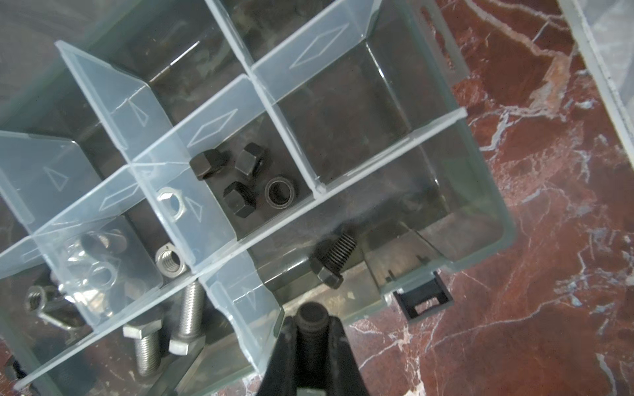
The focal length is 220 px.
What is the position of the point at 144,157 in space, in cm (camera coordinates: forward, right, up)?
(11.1, -8.3, 1.9)

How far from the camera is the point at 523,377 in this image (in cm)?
16.9

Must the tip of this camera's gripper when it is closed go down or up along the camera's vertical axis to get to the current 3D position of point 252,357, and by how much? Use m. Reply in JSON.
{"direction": "down", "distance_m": 0.030}

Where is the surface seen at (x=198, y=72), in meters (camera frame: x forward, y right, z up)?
(0.158, -0.079, 0.083)

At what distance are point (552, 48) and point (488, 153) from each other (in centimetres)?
6.7

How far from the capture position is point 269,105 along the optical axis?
0.101 meters

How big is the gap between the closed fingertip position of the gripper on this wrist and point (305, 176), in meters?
0.061

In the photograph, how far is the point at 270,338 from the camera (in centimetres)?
14.2

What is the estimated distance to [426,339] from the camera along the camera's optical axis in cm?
17.2

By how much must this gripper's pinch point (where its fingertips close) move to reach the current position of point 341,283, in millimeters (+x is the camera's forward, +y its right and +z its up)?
(66, 22, -6)

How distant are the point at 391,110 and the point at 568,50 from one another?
11.1 centimetres

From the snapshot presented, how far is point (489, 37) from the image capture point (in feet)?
0.461

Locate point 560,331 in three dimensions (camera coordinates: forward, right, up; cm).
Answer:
(16.2, 18.3, -9.0)

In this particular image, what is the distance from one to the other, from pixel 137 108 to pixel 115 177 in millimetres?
48

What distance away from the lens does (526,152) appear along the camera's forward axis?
0.484 feet

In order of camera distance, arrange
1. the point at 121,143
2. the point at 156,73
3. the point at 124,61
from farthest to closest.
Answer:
the point at 156,73
the point at 124,61
the point at 121,143

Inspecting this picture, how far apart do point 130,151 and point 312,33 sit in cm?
10.5

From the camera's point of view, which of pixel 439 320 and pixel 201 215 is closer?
pixel 201 215

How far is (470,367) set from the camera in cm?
17.1

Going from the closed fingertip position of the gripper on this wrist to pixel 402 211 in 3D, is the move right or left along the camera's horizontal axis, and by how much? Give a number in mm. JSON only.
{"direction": "right", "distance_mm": 65}

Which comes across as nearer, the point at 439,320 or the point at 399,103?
the point at 399,103

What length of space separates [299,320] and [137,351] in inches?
6.90

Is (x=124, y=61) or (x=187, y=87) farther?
(x=187, y=87)

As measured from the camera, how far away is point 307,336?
80 mm

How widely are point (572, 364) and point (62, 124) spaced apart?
1.310ft

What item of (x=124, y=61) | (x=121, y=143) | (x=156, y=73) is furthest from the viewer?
(x=156, y=73)

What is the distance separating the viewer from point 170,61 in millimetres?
157
